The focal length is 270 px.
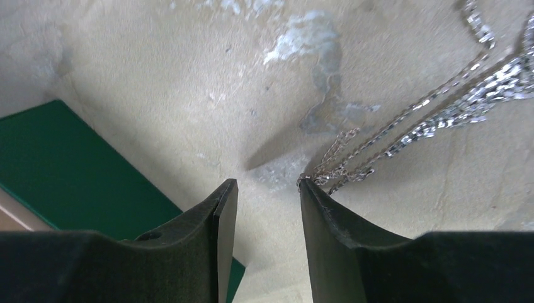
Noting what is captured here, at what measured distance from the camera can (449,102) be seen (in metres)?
0.11

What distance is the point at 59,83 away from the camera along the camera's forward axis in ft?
0.54

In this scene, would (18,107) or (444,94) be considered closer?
(444,94)

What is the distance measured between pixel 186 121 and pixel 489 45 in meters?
0.14

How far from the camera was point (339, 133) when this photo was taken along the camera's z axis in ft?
0.43

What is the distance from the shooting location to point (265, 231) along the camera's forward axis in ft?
0.59

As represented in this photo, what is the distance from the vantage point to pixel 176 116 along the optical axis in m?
0.15

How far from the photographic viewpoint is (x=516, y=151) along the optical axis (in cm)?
11.4

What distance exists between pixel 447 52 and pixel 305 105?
6.0 centimetres

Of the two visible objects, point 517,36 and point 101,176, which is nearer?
point 517,36

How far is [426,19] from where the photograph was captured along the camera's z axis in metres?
0.10

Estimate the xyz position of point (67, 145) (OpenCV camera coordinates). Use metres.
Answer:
(-0.122, -0.006, 0.160)

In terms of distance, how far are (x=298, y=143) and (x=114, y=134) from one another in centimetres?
11.9

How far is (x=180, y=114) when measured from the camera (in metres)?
0.15

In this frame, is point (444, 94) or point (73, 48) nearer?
point (444, 94)

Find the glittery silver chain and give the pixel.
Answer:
(442, 113)

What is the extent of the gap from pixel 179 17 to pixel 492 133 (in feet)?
0.48

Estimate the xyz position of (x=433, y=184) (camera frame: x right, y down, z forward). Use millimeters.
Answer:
(78, 14, 131)
